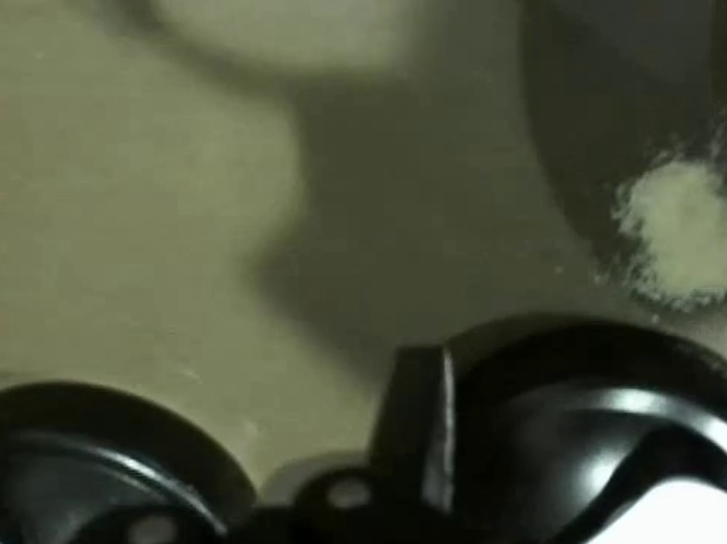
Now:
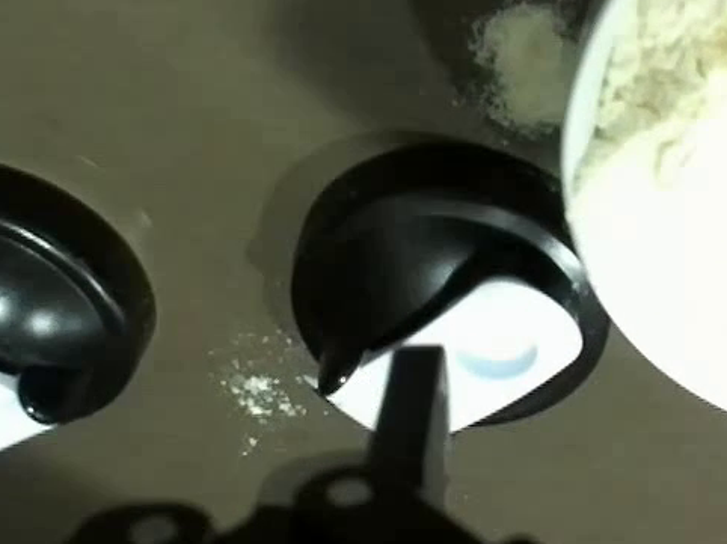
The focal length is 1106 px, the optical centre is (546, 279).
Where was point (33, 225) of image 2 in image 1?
[135, 451]
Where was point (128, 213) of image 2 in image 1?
[234, 424]
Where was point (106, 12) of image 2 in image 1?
[211, 214]
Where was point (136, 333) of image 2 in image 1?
out of view
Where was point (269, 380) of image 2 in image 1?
out of view
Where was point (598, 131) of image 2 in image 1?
out of view
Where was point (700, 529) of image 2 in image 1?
out of view
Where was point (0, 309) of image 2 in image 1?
out of view
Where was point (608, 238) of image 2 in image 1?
out of view
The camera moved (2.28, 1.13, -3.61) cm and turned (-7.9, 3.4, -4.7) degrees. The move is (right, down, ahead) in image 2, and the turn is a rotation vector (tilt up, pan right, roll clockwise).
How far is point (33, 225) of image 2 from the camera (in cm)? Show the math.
Match in image 1: (135, 451)
Lens distortion: small
Without the rotation = (135, 451) rotated by (7.9, -3.4, 4.7) degrees = (56, 262)
Disparity in y = 262 - 225 = 37 px
Pixels from centre = 262 - 279 = -17 px
Depth = (focal length · move down - pixels from centre · move ahead) / disparity = (1106 · 1.13 - (-17) · (-3.61)) / 37 = (1249.78 - 61.37) / 37 = 1188.41 / 37 = 32.1 cm
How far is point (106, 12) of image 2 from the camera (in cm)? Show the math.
Match in image 1: (211, 214)
Lens distortion: small
Without the rotation = (211, 214) rotated by (7.9, -3.4, 4.7) degrees = (144, 25)
Disparity in x = 144 - 106 = 38 px
Pixels from centre = 144 - 546 = -402 px
Depth = (focal length · move right - pixels from centre · move ahead) / disparity = (1106 · 2.28 - (-402) · (-3.61)) / 38 = (2521.68 - 1451.22) / 38 = 1070.46 / 38 = 28.2 cm
